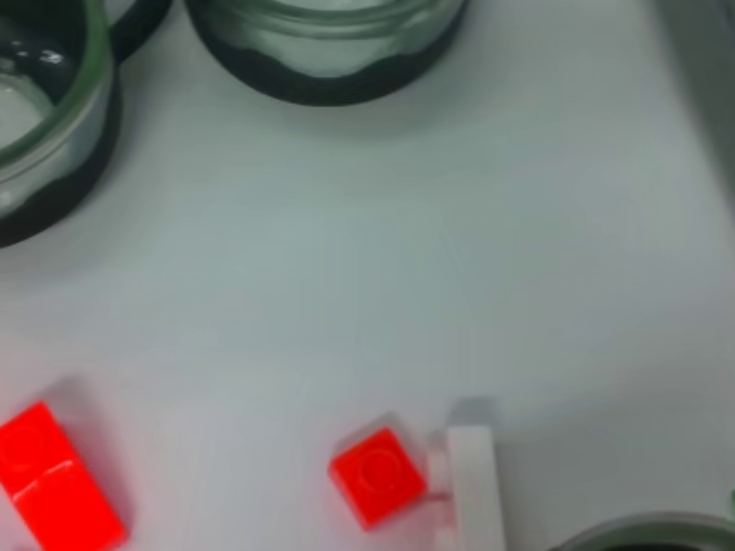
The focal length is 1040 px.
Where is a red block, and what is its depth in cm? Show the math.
Pixel: (42, 474)
Endpoints: (19, 514), (87, 470)
Size in pixels = sqrt((87 - 19)^2 + (514 - 470)^2) = 81 px
Physical size ≈ 1.6 cm
Distance = focal length * physical size / size in pixels = 1040 * 1.6 / 81 = 20.5 cm
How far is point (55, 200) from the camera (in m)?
0.25
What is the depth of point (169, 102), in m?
0.28
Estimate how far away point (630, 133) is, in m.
0.28
